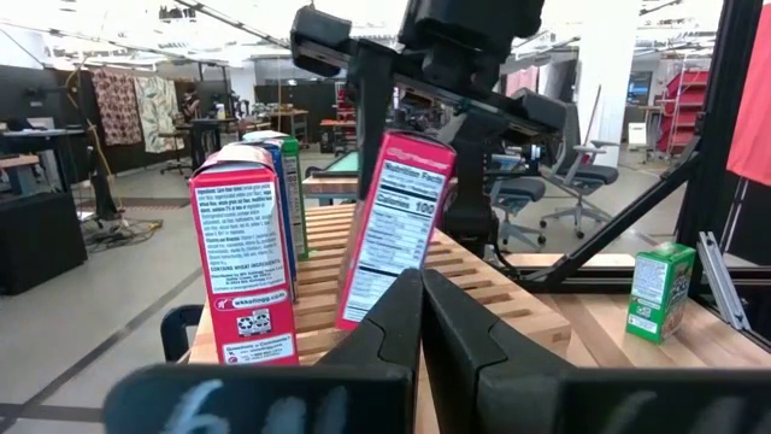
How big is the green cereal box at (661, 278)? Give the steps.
Real size ≈ 13.6 cm
Opposite edges: (650, 340), (668, 242)
Size in pixels = √((668 - 650)² + (340 - 242)²) = 100 px
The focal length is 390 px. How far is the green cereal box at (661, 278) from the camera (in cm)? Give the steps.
Depth = focal length × real size / size in pixels = 390 × 13.6 / 100 = 53.0 cm
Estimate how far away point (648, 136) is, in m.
4.968
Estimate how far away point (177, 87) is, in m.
5.002
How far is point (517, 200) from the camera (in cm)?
302.4
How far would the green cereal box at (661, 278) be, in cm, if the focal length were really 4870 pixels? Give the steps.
Depth = focal length × real size / size in pixels = 4870 × 13.6 / 100 = 662.3 cm
